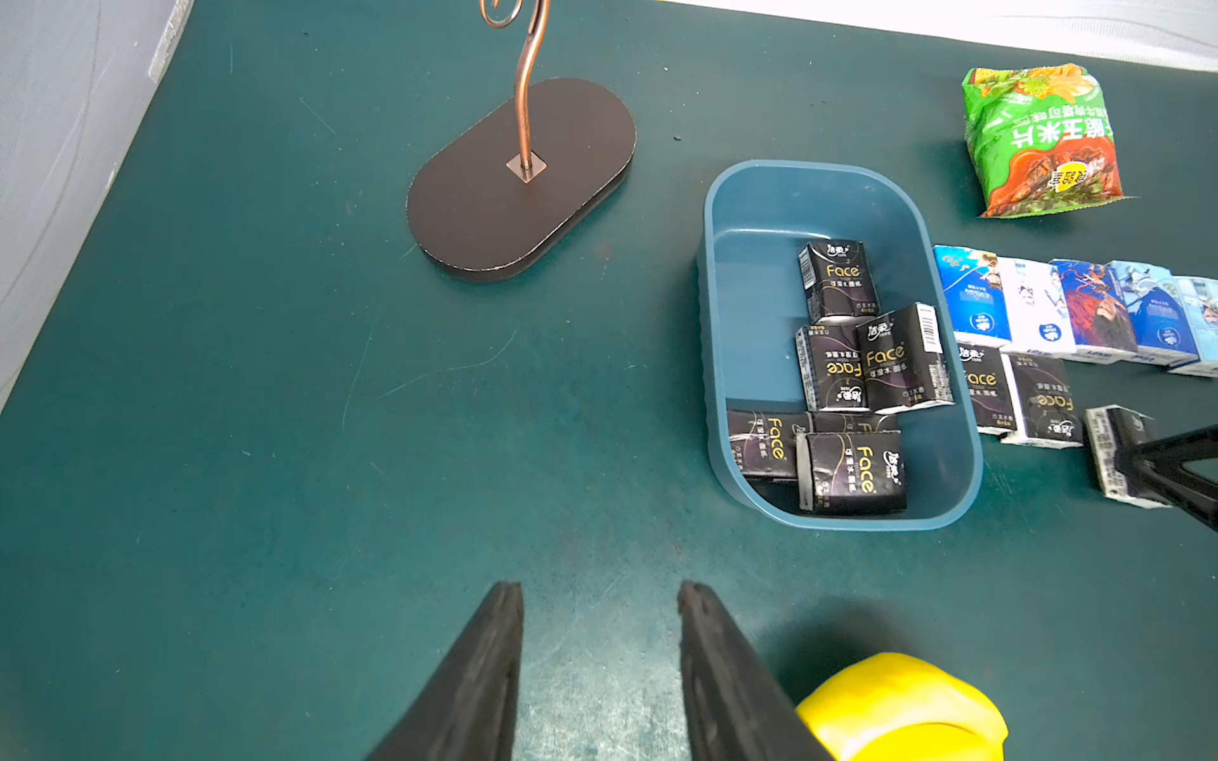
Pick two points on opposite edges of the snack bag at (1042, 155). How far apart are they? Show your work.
True size ≈ 11.9 cm
Edges: (1026, 70), (1054, 212)
Size in the image = √((1054 - 1026)² + (212 - 70)²) = 145 px
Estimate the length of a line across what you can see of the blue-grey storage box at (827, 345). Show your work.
True size ≈ 16.5 cm
Edges: (703, 353), (954, 338)
Size in the image = √((954 - 703)² + (353 - 338)²) = 251 px
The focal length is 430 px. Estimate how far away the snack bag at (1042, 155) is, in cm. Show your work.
Distance = focal length · true size / size in the image = 430 · 11.9 / 145 = 35.3 cm
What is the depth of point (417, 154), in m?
0.373
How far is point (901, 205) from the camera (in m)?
0.312
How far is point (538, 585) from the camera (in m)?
0.277
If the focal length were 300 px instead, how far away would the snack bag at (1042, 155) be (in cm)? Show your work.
Distance = focal length · true size / size in the image = 300 · 11.9 / 145 = 24.6 cm
